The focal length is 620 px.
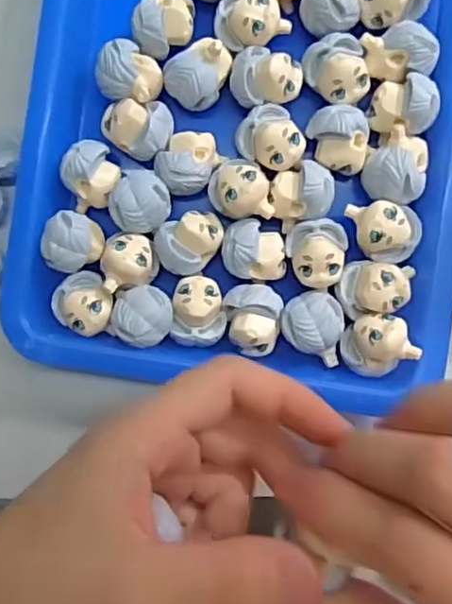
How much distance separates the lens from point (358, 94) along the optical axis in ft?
0.80

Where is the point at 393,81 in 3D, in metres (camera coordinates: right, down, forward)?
(0.066, -0.088, 0.242)

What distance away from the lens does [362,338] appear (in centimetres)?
24.0

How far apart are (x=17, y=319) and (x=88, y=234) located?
0.04 metres

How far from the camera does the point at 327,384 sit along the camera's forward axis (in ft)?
0.84

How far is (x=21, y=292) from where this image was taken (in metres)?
0.24

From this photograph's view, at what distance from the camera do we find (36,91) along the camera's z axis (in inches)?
9.46

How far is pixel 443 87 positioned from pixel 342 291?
8.9cm

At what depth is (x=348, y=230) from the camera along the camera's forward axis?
0.25 meters

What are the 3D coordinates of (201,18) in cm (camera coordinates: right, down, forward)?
(-1.1, -12.1, 25.4)

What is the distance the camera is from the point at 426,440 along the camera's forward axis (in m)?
0.16

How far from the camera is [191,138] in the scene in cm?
24.4

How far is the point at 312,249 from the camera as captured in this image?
0.24 metres

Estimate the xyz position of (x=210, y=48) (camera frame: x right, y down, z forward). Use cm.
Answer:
(-0.6, -10.0, 23.5)

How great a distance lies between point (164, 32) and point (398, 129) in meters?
0.10
